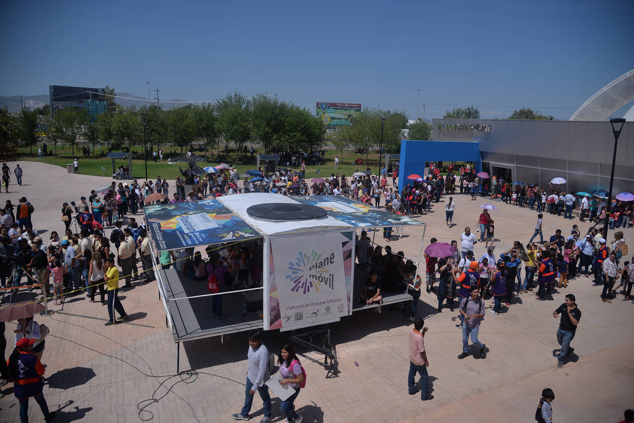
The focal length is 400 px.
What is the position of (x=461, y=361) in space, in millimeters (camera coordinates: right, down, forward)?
(3000, 3124, 8406)

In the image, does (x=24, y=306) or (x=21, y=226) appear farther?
(x=21, y=226)

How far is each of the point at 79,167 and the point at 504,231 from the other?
1466 inches

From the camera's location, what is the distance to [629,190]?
2131 centimetres

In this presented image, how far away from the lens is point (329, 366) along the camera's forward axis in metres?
7.90

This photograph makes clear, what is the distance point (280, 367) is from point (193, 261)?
620 cm

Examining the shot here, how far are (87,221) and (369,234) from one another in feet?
38.1

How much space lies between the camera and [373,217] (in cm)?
1002

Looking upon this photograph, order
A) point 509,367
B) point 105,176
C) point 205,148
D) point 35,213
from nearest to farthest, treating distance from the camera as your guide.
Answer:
point 509,367, point 35,213, point 105,176, point 205,148

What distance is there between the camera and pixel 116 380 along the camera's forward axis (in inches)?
294

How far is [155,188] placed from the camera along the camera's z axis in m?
23.2

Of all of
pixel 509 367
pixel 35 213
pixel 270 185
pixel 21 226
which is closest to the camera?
pixel 509 367

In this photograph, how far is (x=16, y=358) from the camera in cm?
591

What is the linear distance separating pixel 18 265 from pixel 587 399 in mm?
13834

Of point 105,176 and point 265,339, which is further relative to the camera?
point 105,176

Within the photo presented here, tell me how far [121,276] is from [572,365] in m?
12.0

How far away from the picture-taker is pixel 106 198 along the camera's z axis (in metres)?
18.1

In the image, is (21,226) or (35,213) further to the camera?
(35,213)

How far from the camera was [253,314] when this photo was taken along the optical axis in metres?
8.65

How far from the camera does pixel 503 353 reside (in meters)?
8.77

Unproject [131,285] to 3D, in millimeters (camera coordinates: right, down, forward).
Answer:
(-5534, 2194, 12070)

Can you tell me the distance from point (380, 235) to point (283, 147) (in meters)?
33.3

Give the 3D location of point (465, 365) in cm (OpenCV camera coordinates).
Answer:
(303, 315, 827)
